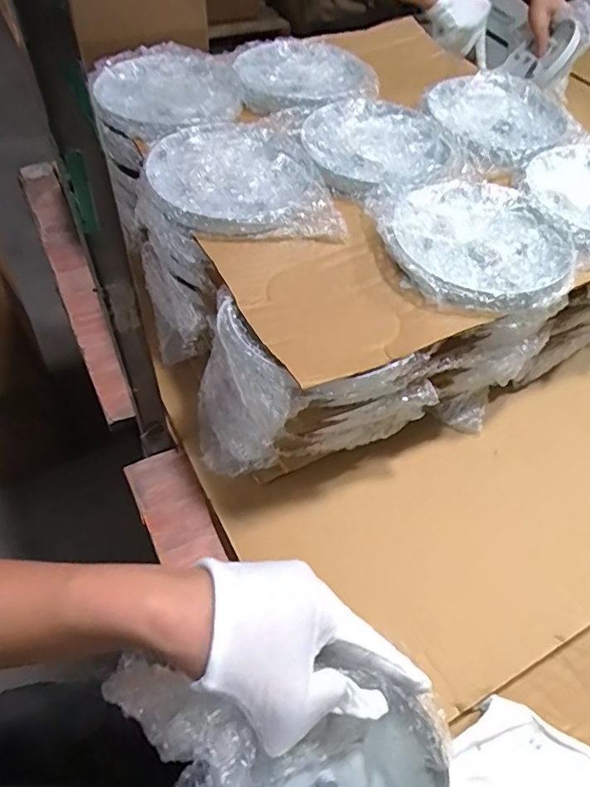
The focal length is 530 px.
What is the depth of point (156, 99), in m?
0.492
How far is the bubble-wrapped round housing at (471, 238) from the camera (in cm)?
41.1
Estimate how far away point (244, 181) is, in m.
0.430
